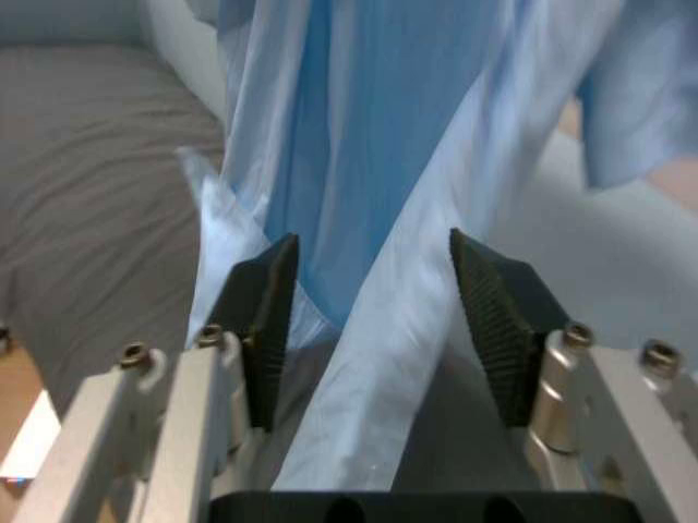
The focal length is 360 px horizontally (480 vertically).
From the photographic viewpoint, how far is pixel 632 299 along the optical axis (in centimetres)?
56.0

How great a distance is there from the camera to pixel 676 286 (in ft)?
1.717

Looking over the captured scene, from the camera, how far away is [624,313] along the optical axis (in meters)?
0.571

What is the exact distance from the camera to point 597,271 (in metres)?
0.583

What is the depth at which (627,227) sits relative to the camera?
548 mm
